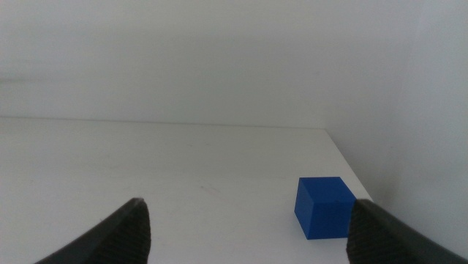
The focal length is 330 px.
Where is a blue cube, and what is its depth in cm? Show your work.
Position in the image: (326, 207)
Edges: (325, 177), (325, 238)
Size in pixels = 238 - 177 = 61 px
Real size: about 6.9 cm
Distance = focal length * real size / size in pixels = 330 * 6.9 / 61 = 37.3 cm
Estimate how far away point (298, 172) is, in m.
0.513
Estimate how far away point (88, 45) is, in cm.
60.4
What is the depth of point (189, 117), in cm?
66.2
